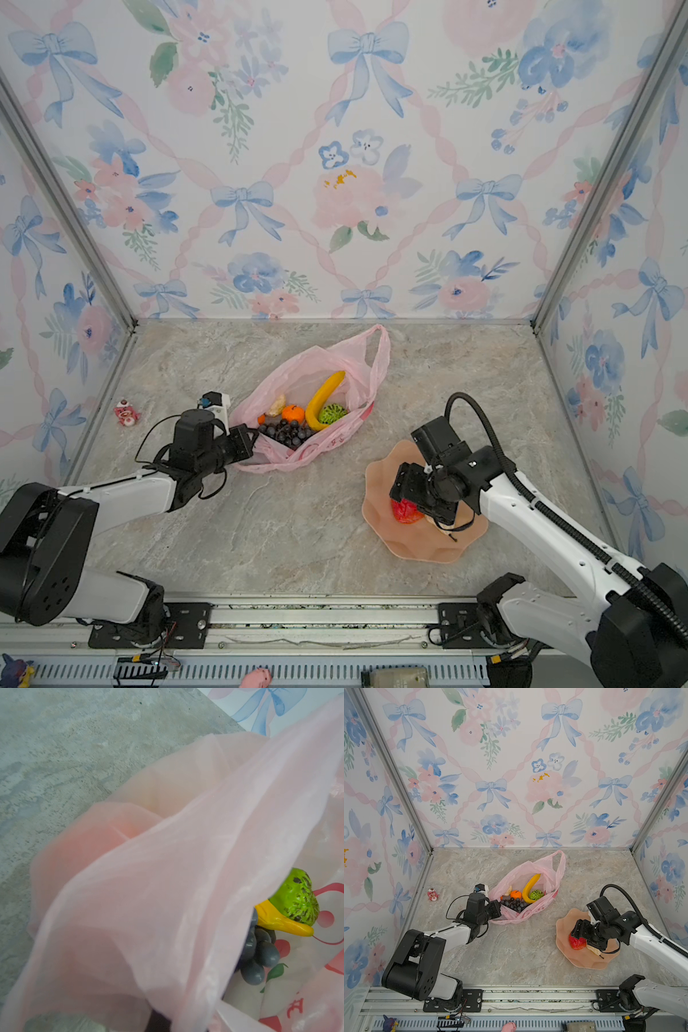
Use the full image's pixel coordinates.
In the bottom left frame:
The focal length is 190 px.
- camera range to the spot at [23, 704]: 16.3 cm
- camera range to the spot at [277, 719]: 43.3 cm
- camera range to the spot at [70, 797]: 16.0 cm
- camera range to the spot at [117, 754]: 20.0 cm
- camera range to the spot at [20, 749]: 15.1 cm
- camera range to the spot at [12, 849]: 12.9 cm
